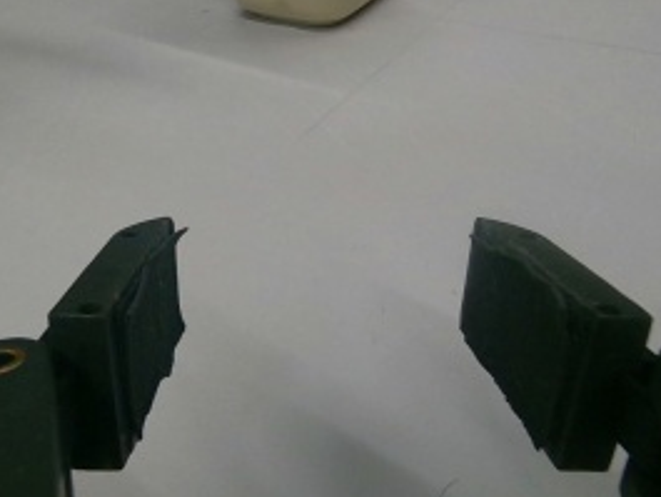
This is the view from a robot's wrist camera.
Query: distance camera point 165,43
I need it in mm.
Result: About 298 mm
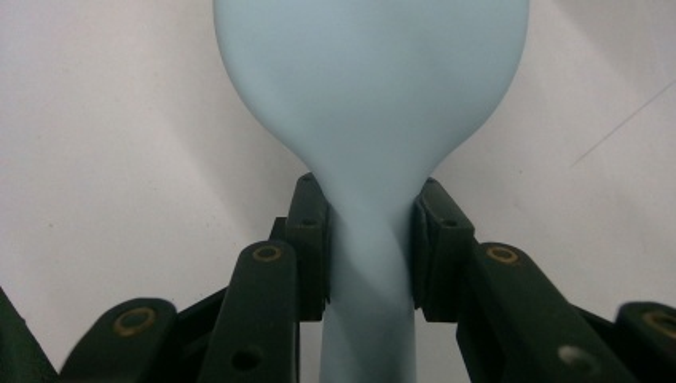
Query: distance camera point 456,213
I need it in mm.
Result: About 81 mm
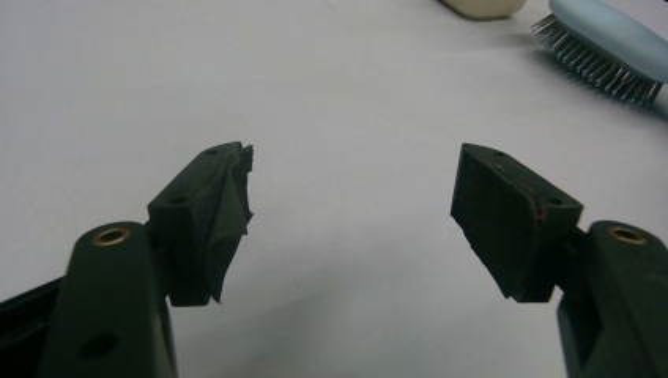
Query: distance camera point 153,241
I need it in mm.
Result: About 74 mm
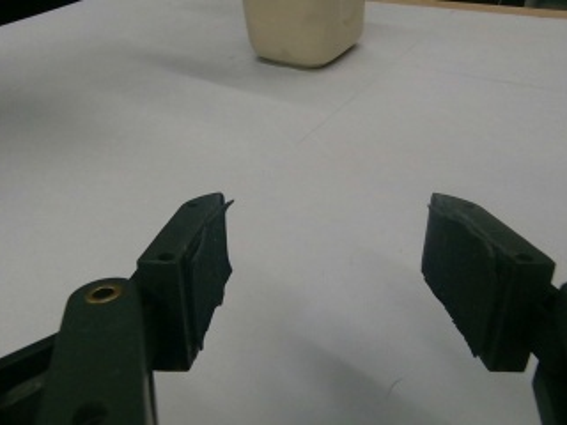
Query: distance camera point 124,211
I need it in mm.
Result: About 201 mm
